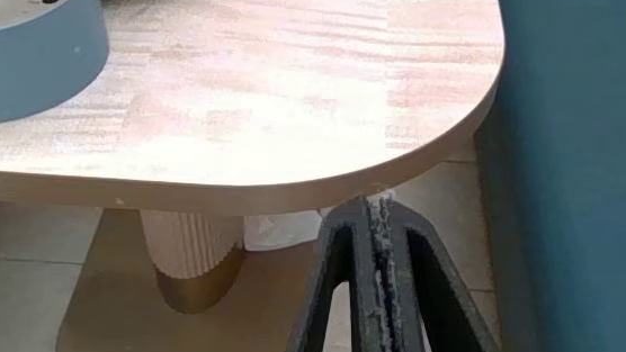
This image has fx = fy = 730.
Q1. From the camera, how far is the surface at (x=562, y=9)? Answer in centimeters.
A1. 105.9 centimeters from the camera.

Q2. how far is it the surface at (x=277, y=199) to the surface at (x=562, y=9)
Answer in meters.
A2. approx 0.835 meters

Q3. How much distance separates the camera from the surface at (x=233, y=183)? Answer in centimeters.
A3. Approximately 34.3 centimeters.

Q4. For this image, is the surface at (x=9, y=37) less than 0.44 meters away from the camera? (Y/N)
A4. Y

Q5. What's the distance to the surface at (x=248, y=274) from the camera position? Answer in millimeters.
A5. Estimated at 1242 millimeters.

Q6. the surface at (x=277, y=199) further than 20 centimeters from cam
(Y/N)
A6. Y

